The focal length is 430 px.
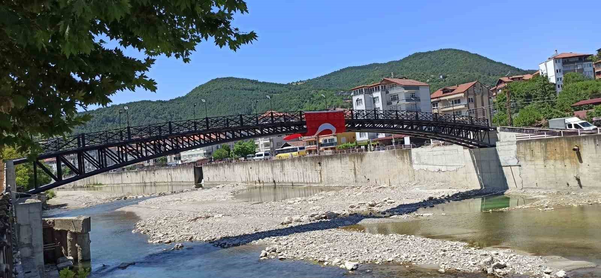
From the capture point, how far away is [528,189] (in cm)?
3688

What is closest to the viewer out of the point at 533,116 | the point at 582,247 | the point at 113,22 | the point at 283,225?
the point at 113,22

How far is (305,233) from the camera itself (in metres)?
26.1

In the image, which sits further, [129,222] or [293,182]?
[293,182]

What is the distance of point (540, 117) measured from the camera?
64.8 meters

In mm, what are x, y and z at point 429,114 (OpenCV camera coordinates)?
(13773, -2574, 46000)

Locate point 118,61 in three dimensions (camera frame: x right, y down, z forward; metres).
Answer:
(-2.72, -1.15, 6.43)

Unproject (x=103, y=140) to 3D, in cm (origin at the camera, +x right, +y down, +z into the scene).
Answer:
(-1339, 13, 2914)

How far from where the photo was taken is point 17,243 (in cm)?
1914

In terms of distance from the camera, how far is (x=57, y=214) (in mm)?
50000

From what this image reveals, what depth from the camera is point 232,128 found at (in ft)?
109

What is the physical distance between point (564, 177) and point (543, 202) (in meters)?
4.59

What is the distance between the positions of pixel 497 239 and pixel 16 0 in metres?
22.0

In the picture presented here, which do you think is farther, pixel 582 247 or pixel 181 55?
pixel 582 247

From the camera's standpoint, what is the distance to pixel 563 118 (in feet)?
154

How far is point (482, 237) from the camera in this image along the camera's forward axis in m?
22.1

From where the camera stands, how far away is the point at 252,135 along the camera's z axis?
34.1 meters

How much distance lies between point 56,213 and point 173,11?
55.9 meters

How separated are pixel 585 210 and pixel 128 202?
183 ft

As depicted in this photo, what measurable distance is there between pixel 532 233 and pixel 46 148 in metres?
28.8

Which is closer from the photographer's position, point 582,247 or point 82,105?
point 82,105

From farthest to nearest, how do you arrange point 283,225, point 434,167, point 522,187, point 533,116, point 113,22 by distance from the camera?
point 533,116
point 434,167
point 522,187
point 283,225
point 113,22

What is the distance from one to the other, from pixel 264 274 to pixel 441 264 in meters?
7.53
